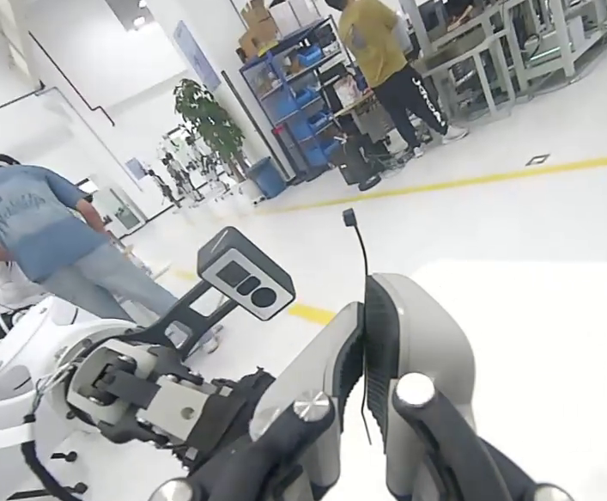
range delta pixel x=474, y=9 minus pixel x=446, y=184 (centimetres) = 61
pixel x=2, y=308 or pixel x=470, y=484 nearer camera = pixel x=470, y=484
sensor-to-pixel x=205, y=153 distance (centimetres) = 644
